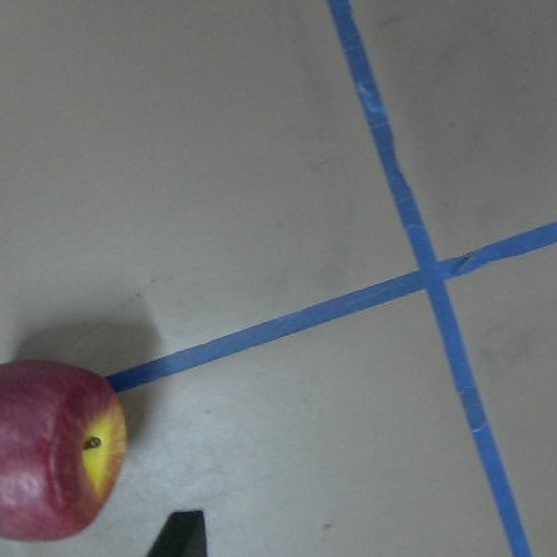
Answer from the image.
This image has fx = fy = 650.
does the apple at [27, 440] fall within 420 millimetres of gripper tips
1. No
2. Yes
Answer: 2.
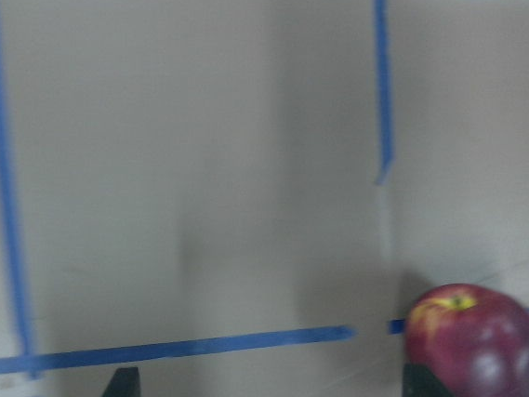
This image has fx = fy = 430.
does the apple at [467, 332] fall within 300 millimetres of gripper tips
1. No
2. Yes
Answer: 2.
